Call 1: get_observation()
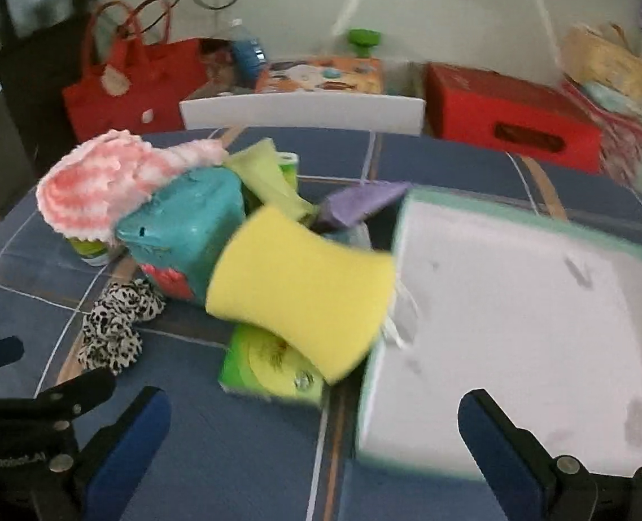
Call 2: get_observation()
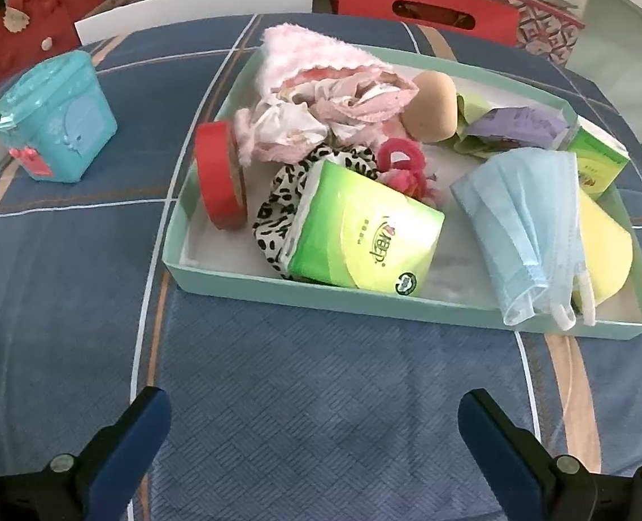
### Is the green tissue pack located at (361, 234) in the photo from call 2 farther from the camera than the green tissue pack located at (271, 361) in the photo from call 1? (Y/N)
N

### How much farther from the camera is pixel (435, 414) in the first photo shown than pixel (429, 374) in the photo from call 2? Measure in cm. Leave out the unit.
3.6

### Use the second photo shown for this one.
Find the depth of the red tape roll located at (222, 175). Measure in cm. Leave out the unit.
15.1

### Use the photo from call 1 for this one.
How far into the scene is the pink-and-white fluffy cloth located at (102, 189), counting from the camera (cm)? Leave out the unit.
19.3

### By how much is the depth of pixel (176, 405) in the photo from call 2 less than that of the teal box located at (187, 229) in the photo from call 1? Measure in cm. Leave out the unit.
6.0

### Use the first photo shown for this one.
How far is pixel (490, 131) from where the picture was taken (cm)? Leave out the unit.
51.7

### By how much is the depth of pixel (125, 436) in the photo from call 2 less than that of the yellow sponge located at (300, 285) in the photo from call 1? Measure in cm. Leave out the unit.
10.5

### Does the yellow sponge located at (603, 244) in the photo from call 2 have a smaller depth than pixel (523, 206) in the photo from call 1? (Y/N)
Y

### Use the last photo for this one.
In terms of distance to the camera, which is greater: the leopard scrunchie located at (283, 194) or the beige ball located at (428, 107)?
beige ball

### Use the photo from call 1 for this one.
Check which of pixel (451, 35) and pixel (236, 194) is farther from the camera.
pixel (451, 35)

